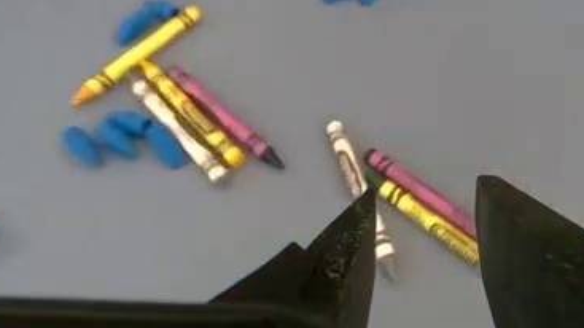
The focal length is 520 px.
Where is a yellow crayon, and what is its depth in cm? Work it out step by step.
Location: (94, 88)
Edges: (72, 104), (196, 10)
Apparent size = √((196 - 72)² + (104 - 10)²) = 156 px
True size ≈ 8.9 cm
Distance from the camera = focal length × true size / apparent size = 520 × 8.9 / 156 = 29.7 cm
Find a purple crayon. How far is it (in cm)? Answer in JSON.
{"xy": [193, 88], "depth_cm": 28.4}
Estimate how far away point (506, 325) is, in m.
0.09
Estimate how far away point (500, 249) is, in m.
0.09
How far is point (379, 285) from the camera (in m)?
0.23
